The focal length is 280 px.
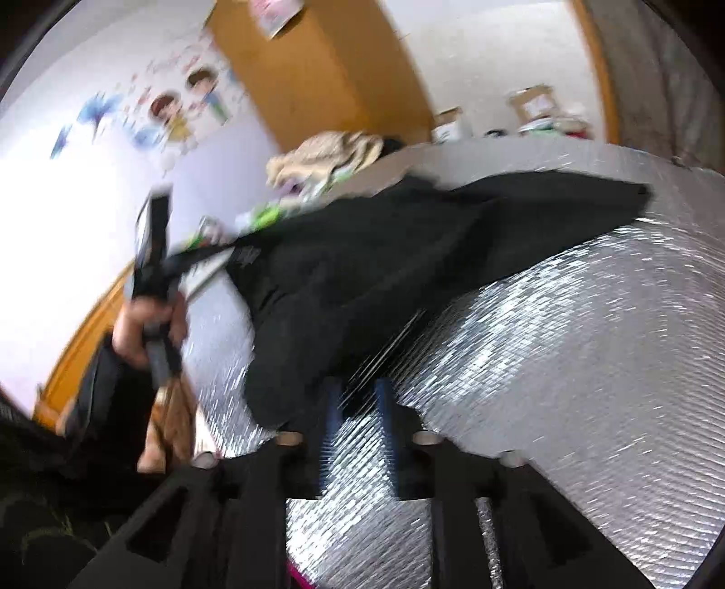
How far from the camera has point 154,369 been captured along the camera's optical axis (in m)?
0.265

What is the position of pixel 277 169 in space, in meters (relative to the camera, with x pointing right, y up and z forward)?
(-0.381, 0.647, 1.121)

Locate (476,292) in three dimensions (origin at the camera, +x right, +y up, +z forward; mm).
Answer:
(98, 15, 223)

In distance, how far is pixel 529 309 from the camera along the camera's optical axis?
0.612ft

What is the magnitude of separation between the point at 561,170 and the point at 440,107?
133.8 cm

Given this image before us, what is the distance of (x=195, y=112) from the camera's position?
1123 mm

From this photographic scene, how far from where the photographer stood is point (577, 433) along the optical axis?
0.114 m

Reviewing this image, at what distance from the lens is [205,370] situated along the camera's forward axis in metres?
0.315

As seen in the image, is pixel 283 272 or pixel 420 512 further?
pixel 283 272

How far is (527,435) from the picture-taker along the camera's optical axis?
0.130 metres

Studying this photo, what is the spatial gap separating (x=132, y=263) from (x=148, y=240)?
1.273 meters

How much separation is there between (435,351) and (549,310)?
96 mm

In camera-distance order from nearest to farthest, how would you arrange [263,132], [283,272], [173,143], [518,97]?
[283,272] → [518,97] → [173,143] → [263,132]

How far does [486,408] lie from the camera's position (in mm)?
155

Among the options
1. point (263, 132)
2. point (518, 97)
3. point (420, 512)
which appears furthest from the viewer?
point (263, 132)

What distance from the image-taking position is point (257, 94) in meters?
1.206

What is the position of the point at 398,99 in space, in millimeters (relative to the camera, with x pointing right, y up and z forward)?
(187, 1036, 1080)

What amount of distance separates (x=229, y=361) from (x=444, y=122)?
5.098 ft

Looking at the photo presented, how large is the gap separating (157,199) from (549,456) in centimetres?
44.2

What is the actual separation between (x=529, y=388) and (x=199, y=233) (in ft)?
5.278

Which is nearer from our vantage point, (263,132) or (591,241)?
(591,241)

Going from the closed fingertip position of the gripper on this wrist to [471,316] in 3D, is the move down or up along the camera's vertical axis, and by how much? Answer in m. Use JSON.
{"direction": "up", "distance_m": 0.032}

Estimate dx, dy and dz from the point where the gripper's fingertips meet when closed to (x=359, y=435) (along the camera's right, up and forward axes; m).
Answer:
(-0.002, -0.048, 0.049)

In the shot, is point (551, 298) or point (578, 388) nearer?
point (578, 388)

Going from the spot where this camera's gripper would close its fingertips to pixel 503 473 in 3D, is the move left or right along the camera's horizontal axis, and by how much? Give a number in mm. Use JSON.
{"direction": "right", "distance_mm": 38}

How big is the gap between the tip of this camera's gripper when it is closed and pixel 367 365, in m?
0.091

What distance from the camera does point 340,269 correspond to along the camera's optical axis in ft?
0.984
